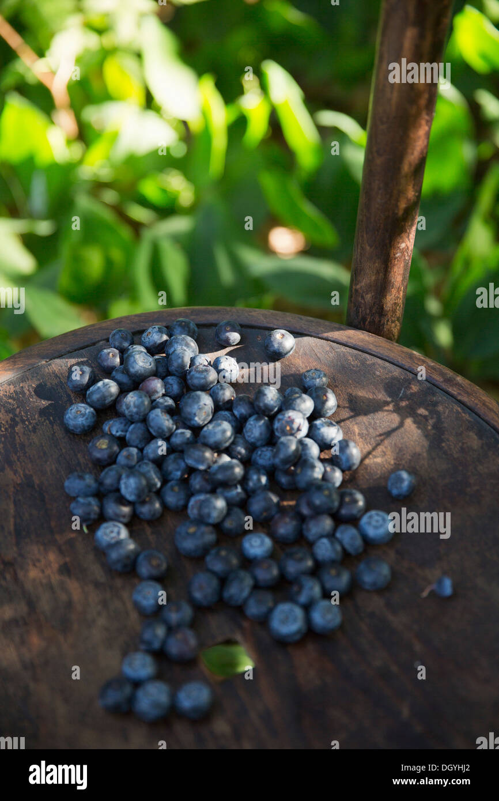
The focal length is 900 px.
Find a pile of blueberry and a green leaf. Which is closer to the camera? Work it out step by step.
Pile of blueberry: at (218, 498), depth ≈ 34.3 cm
Green leaf: at (293, 115), depth ≈ 56.2 cm
Depths: 34.3 < 56.2
Closer to the camera: pile of blueberry
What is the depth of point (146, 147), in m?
0.60
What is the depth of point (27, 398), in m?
0.37
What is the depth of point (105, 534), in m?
0.34
